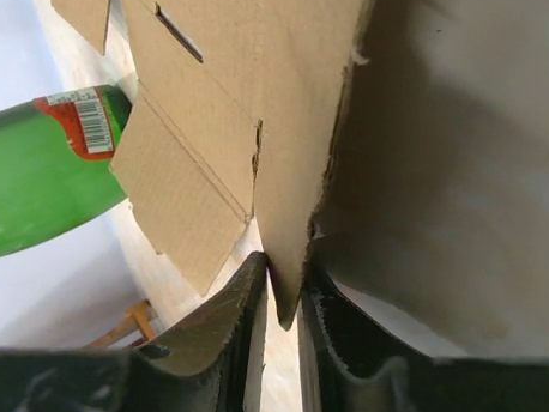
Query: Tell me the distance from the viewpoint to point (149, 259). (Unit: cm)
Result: 48.4 cm
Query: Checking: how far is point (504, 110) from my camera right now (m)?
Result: 0.067 m
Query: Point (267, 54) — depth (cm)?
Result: 10.7 cm
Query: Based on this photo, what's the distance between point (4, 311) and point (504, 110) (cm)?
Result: 71.1 cm
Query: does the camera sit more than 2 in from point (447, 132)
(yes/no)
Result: yes
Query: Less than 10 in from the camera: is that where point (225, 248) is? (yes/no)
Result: yes
